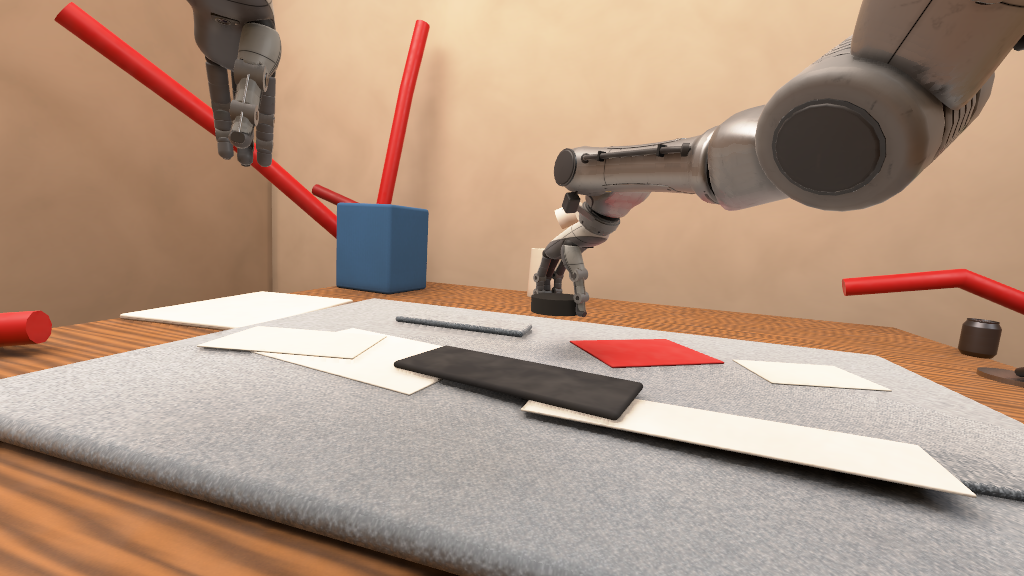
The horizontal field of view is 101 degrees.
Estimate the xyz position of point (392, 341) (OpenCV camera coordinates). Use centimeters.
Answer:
(-20.6, 9.2, 73.3)

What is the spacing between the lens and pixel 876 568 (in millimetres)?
274

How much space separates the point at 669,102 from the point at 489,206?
2.902 ft

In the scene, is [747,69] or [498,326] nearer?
[498,326]

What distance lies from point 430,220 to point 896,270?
1936mm

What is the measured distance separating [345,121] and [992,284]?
2582mm

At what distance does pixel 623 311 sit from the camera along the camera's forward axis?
1387 mm

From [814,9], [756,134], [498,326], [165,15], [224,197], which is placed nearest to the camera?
[756,134]

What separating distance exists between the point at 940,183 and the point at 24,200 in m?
3.162

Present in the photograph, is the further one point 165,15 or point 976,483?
point 165,15

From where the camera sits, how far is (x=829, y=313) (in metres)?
1.674

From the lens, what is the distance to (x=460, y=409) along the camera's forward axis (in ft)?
1.568

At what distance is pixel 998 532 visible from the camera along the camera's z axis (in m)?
0.318

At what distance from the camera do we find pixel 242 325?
0.854 m

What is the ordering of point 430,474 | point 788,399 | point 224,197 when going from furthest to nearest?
point 224,197 > point 788,399 > point 430,474

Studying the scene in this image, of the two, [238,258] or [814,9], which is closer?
[814,9]

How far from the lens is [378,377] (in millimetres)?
554

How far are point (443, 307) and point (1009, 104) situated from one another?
6.703 feet

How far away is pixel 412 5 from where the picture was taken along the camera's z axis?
2009 mm

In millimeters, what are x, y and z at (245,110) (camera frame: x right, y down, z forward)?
(-229, -152, 364)

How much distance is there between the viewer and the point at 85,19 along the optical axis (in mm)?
1182

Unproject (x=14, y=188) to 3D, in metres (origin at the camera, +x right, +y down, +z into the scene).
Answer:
(-1.611, -0.322, 1.374)

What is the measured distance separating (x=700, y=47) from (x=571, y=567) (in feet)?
6.460
